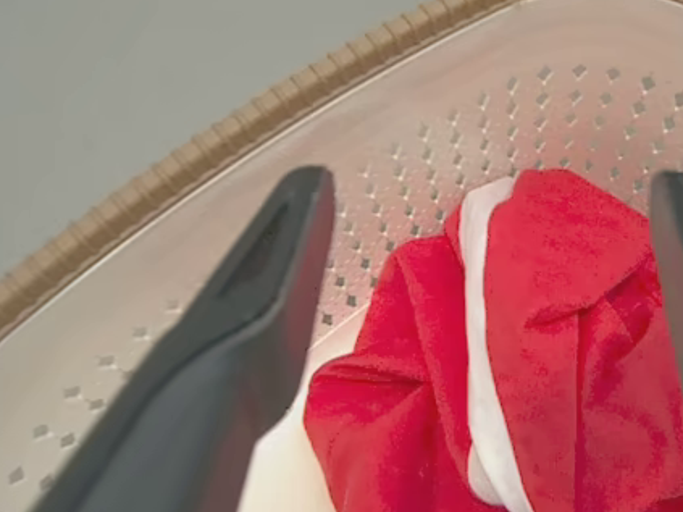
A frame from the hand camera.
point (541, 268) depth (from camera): 26.5 centimetres
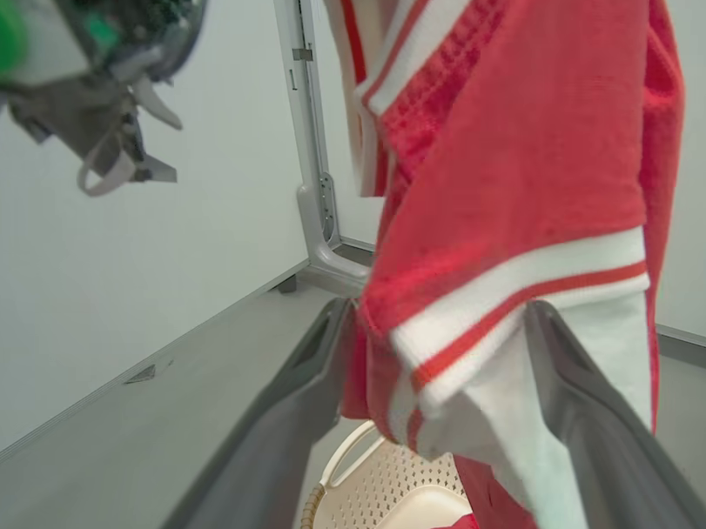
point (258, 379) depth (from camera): 79.1 centimetres
